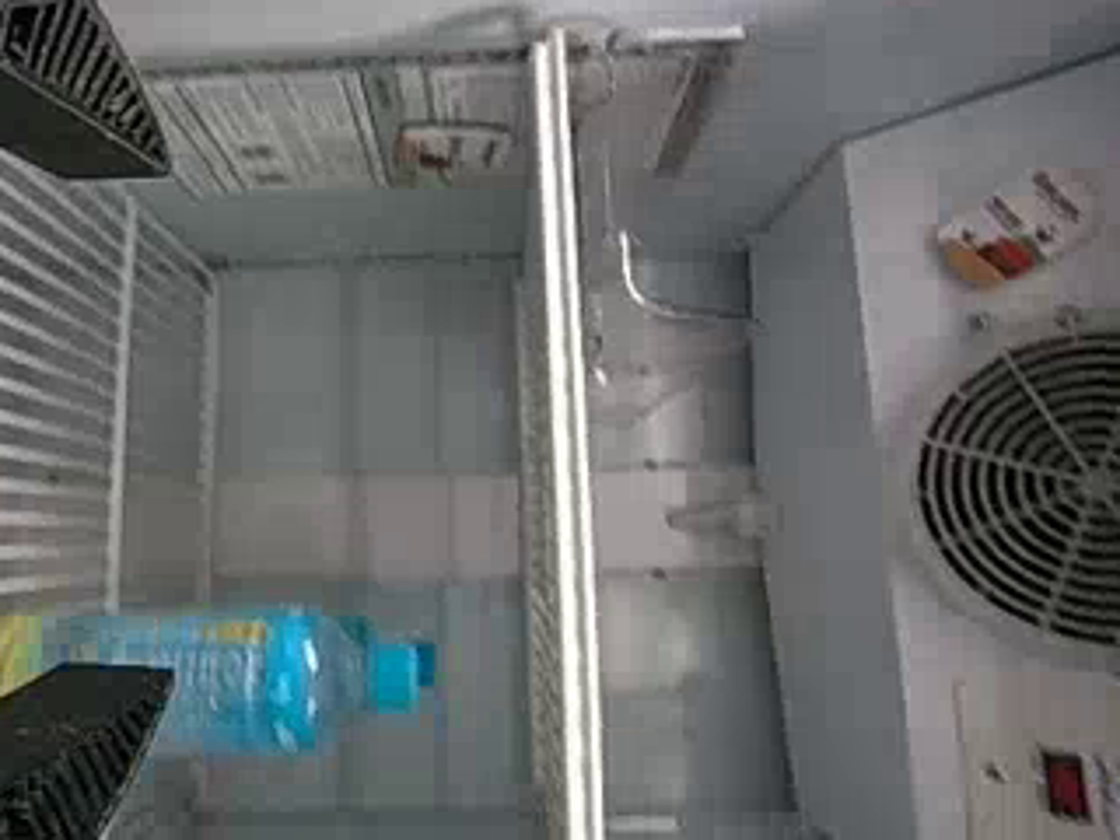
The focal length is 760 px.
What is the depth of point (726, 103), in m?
0.436
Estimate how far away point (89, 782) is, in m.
0.132
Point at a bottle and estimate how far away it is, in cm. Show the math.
Pixel: (285, 670)
Endpoints: (192, 613), (196, 749)
Size in the image = sqrt((196 - 192)^2 + (749 - 613)^2) = 136 px
Physical size: about 6.0 cm
Depth = focal length * physical size / size in the image = 760 * 6.0 / 136 = 33.5 cm
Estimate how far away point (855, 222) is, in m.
0.469
